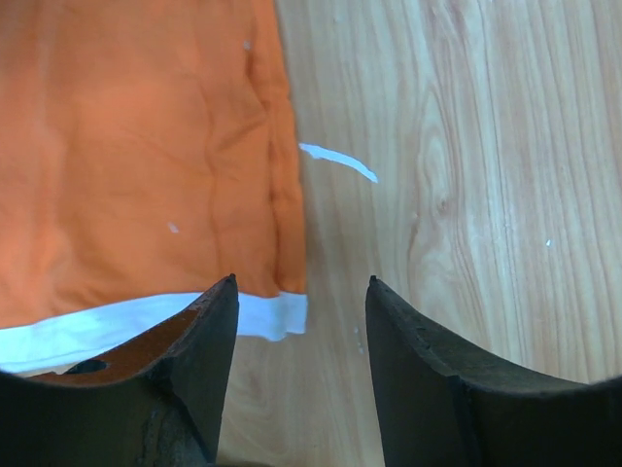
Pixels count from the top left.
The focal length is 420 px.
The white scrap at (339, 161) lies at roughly 16.8 centimetres from the camera.
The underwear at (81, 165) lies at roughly 17.9 centimetres from the camera.
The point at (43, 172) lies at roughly 18.4 centimetres from the camera.
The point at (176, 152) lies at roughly 17.3 centimetres from the camera.
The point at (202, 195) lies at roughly 17.6 centimetres from the camera.
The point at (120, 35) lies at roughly 16.9 centimetres from the camera.
